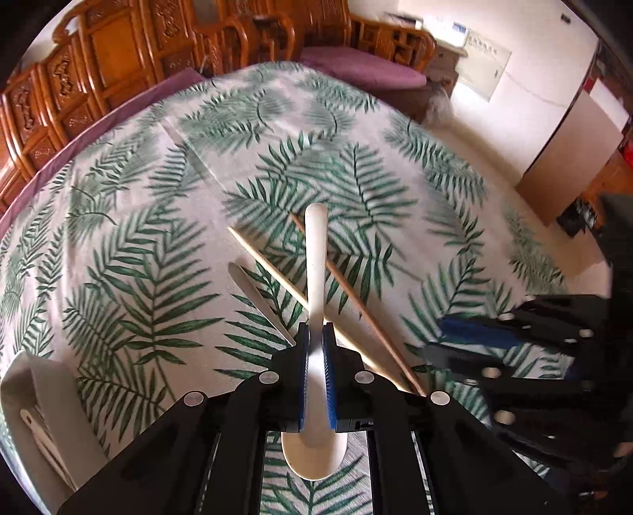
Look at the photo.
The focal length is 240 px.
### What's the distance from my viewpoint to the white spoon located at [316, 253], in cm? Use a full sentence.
Along the camera's viewing axis, the white spoon located at [316, 253] is 13.9 centimeters out.

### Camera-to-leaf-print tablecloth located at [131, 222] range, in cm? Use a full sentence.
From the look of it, the leaf-print tablecloth located at [131, 222] is 18.8 centimeters from the camera.

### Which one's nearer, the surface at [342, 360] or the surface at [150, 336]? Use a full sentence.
Of the two, the surface at [342, 360] and the surface at [150, 336], the one nearest the camera is the surface at [342, 360].

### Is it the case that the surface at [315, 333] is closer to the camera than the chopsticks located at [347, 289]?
yes

